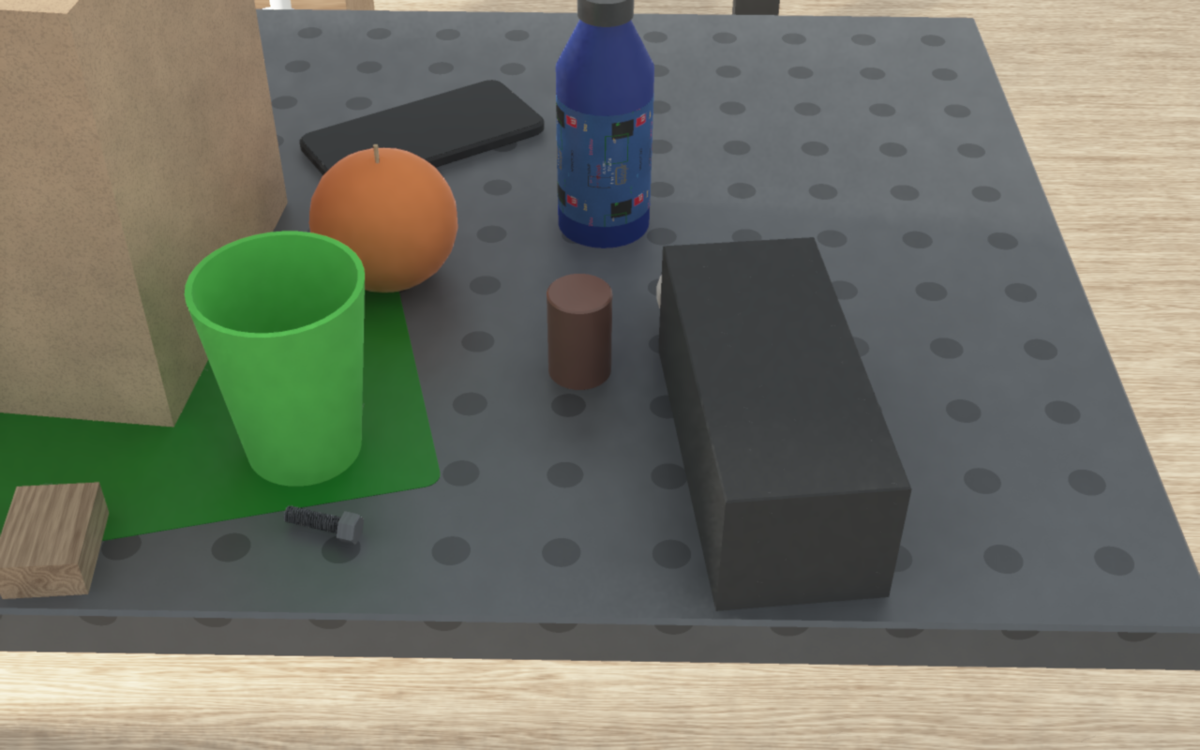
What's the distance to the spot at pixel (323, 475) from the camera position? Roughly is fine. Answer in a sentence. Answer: The depth of the spot at pixel (323, 475) is 66 cm.
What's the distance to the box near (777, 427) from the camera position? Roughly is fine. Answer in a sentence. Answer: The depth of the box near (777, 427) is 60 cm.
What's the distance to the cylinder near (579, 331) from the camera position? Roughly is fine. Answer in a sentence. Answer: The depth of the cylinder near (579, 331) is 69 cm.
